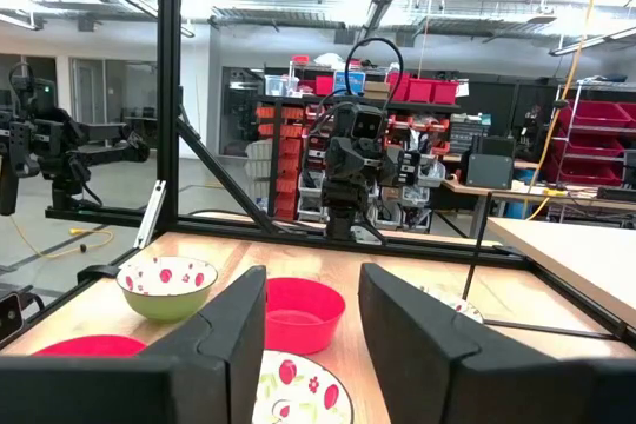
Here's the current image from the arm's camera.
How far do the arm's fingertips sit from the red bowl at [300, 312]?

405 millimeters

